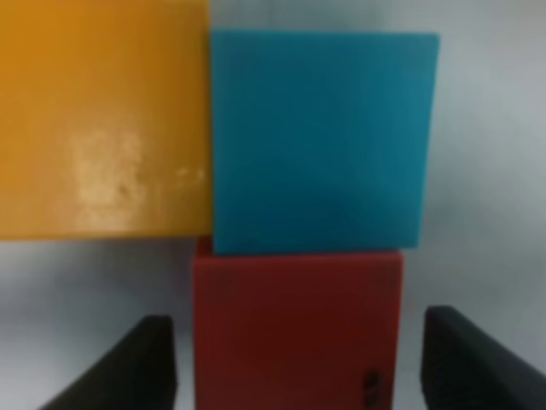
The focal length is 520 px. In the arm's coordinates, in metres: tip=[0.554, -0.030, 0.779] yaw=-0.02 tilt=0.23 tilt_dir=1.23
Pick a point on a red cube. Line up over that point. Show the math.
Red cube: pixel (294, 328)
Spot straight below the gripper: (285, 335)
Gap right in the image ~ 0.000 m
Gap up in the image ~ 0.009 m
Image right, in the arm's axes = (cos(yaw), sin(yaw)) = (cos(-0.02), sin(-0.02)) = (1.000, -0.020)
Image up, in the arm's axes = (-sin(yaw), cos(yaw)) = (0.020, 1.000)
Move = gap right * image right + gap up * image up = 0.000 * (1.000, -0.020) + 0.009 * (0.020, 1.000) = (0.000, 0.009) m
New position = tip + move = (0.554, -0.030) + (0.000, 0.009) = (0.554, -0.021) m
Distance to move = sqrt(0.000**2 + 0.009**2) = 0.009 m
Already lined up (within 0.02 m)? 0.009 < 0.02, so yes
